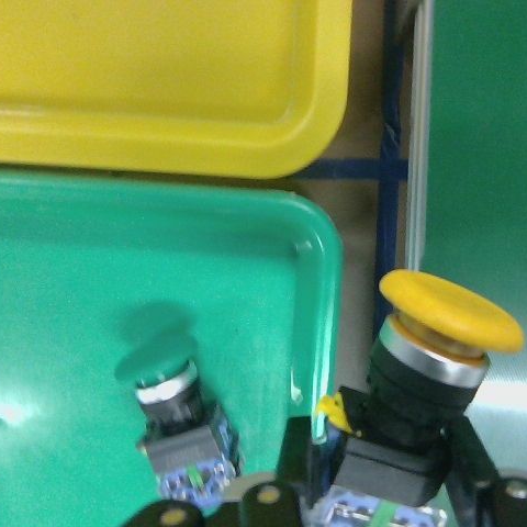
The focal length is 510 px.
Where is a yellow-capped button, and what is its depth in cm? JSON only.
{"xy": [467, 318], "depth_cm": 12.5}
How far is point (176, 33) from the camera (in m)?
0.231
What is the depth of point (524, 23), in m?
0.177
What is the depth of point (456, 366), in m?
0.124
